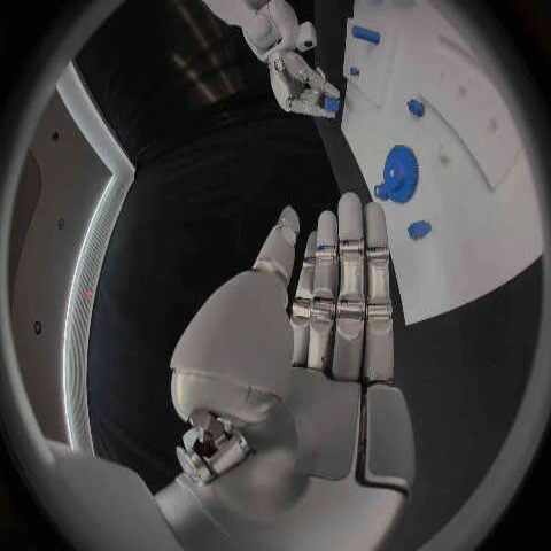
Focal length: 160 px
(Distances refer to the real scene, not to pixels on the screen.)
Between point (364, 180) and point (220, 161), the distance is thirty-eight inches.
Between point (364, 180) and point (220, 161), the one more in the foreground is point (364, 180).
